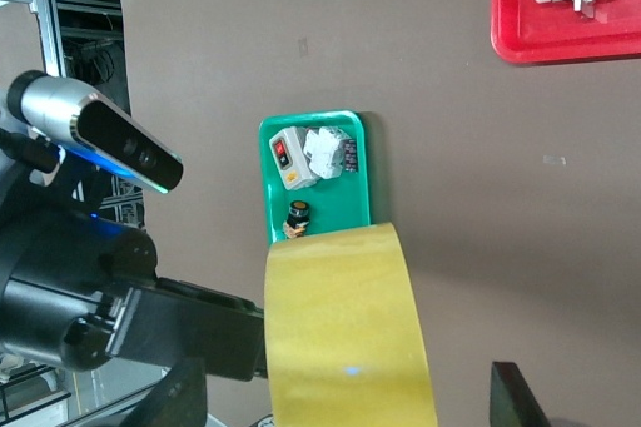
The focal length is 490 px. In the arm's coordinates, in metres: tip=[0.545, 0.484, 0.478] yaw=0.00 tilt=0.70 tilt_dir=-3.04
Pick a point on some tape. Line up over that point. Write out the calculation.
Tape: at (354, 416)
Spot straight below the gripper: (353, 372)
Offset right in the image ~ 0.012 m
Offset up in the image ~ -0.005 m
Image right, in the arm's axes = (cos(yaw), sin(yaw)) = (cos(0.00), sin(0.00)) = (1.000, 0.000)
Image up, in the arm's axes = (-sin(yaw), cos(yaw)) = (0.000, 1.000)
Move = offset right * image right + offset up * image up = 0.012 * (1.000, 0.000) + (-0.005) * (0.000, 1.000) = (0.012, -0.005) m
New position = tip + move = (0.545, 0.484) + (0.012, -0.005) = (0.557, 0.479) m
Length of the move = sqrt(0.012**2 + (-0.005)**2) = 0.013 m
Lined up already (within 0.02 m)? 0.013 < 0.02, so yes
